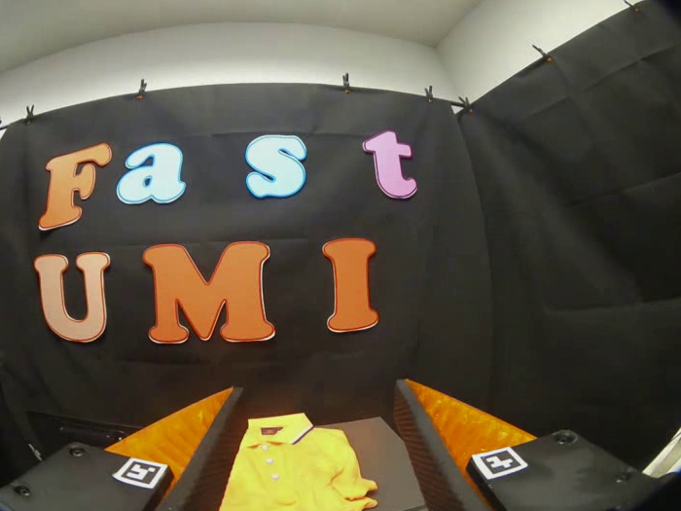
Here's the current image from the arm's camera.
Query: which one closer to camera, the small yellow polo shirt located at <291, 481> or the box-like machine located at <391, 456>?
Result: The small yellow polo shirt.
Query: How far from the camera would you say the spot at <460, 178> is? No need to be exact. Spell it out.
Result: One thousand three hundred sixty-two millimetres.
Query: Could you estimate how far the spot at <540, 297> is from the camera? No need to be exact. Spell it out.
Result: One thousand nineteen millimetres.
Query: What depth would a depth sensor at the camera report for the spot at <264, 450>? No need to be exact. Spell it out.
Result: Five hundred two millimetres.
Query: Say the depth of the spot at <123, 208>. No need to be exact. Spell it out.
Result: Nine hundred fifteen millimetres.
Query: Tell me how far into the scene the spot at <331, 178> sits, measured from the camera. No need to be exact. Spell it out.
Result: One thousand one hundred seventy-two millimetres.
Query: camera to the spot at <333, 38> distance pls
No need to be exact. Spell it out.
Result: Two thousand three hundred forty-seven millimetres.
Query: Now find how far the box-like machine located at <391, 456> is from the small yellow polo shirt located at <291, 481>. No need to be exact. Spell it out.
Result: Two hundred fourteen millimetres.
